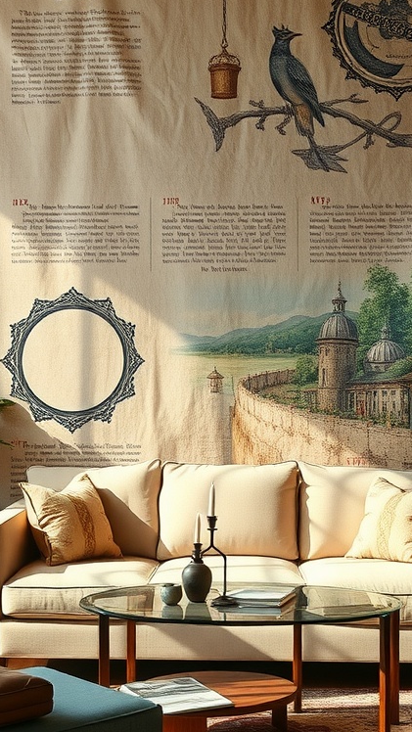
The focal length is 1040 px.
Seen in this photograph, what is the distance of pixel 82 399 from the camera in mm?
5017

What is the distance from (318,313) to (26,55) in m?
1.89

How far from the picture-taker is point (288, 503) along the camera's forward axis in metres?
4.57

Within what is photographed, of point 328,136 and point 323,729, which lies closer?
point 323,729

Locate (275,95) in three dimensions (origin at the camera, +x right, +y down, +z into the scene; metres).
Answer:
(0.33, -1.30, 5.02)

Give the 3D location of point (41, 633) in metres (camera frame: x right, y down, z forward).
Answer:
(-0.63, 1.03, 3.99)

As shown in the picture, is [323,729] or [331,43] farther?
[331,43]

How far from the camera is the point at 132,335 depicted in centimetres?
503

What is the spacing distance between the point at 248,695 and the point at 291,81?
9.87 feet

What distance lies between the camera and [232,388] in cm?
499

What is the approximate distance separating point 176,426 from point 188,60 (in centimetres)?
176

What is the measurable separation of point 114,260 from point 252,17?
1350mm

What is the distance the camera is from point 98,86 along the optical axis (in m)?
5.07

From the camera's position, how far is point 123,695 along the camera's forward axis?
2.41 m

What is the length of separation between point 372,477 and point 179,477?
33.9 inches

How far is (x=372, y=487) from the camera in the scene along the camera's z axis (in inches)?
176

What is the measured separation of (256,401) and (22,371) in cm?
114

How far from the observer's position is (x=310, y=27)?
503cm

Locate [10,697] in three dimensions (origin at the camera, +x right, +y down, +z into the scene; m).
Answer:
(-0.41, 0.69, 2.15)

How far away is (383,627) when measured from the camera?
3.19 m
